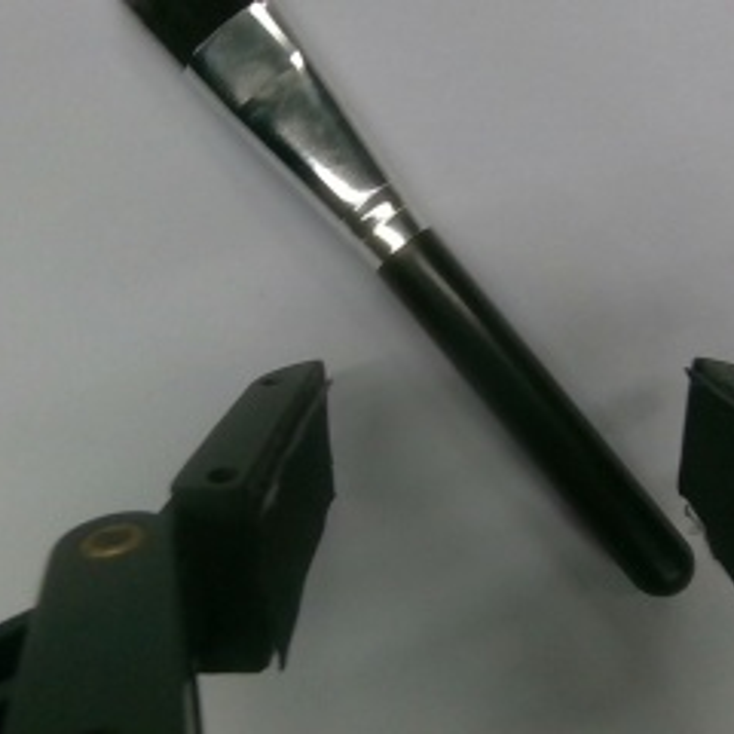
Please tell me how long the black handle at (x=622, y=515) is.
Roughly 2.9 inches at its longest.

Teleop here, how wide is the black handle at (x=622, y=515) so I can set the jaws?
Close to 0.4 inches.

